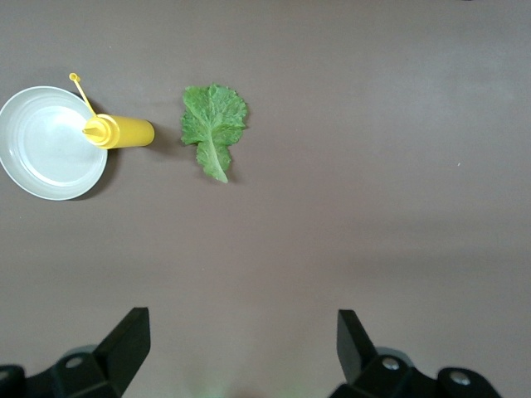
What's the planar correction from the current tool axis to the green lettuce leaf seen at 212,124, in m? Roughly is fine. left: 0.08 metres, up: 0.14 metres
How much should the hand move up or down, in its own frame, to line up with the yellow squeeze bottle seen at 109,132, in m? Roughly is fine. up: 0.12 metres
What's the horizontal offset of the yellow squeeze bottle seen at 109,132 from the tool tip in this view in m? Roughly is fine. left: 0.20 metres
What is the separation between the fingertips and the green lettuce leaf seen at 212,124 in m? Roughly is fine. ~0.44 metres
